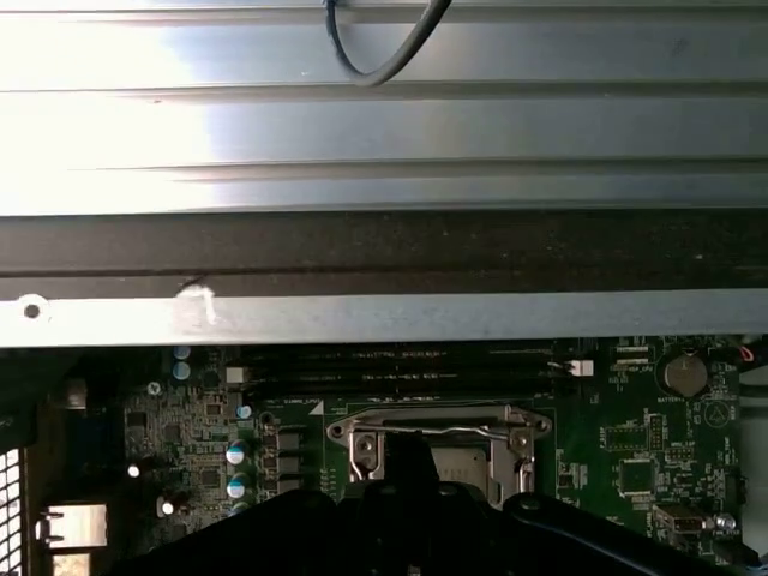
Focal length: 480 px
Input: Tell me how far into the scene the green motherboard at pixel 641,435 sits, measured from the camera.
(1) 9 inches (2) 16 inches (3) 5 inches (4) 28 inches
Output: 1
